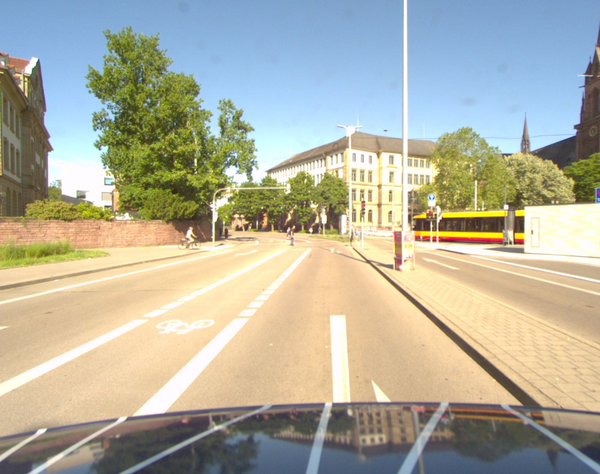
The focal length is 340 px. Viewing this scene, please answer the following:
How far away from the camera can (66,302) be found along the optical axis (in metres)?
9.02

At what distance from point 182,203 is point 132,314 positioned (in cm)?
2610

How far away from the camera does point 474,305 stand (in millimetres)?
6337

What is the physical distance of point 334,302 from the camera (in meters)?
7.76

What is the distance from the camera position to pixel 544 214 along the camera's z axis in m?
18.0

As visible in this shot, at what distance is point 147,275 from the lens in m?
13.9

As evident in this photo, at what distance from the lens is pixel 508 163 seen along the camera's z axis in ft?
210

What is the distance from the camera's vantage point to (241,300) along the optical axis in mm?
8418

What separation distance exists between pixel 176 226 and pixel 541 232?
2950cm

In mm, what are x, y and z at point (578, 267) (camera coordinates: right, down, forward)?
(11504, 1257, 13139)

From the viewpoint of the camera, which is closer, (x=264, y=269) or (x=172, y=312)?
(x=172, y=312)

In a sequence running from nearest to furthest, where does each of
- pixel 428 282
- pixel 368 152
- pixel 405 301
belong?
pixel 405 301 < pixel 428 282 < pixel 368 152

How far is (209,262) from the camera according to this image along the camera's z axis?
18.0 m

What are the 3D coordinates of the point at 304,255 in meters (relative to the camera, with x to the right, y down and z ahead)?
(0.40, 1.10, 20.45)

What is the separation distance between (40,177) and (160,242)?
3151 cm

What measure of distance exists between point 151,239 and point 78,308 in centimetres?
2407

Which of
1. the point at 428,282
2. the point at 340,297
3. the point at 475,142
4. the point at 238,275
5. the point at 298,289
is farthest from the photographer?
the point at 475,142

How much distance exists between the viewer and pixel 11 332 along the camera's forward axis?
255 inches

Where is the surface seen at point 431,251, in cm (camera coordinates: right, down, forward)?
(917, 100, 2302)

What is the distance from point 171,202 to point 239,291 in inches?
971

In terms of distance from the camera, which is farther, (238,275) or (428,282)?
(238,275)

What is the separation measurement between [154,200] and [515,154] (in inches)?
2560

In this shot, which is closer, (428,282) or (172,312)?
(172,312)
